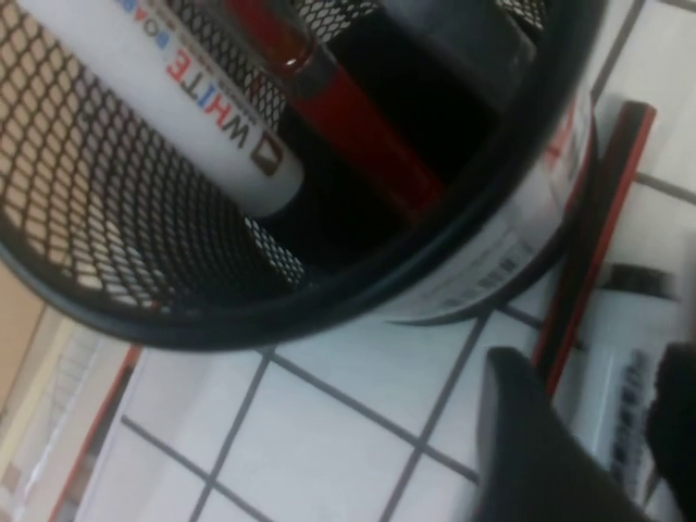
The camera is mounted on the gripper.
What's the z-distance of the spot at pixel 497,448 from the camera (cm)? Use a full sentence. The range from the camera to the spot at pixel 497,448 is 11.0 centimetres.
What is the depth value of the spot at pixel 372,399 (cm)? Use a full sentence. The spot at pixel 372,399 is at a depth of 17.9 centimetres.
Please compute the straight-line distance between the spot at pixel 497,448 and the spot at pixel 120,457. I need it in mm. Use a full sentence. The direct distance between the spot at pixel 497,448 and the spot at pixel 120,457 works out to 144 millimetres.
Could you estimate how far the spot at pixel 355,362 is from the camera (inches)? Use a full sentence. The estimated depth of the spot at pixel 355,362 from the camera is 7.2 inches.
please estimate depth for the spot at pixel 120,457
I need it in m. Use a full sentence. From where the picture was taken, the spot at pixel 120,457 is about 0.212 metres away.
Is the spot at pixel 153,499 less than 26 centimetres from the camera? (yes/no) yes
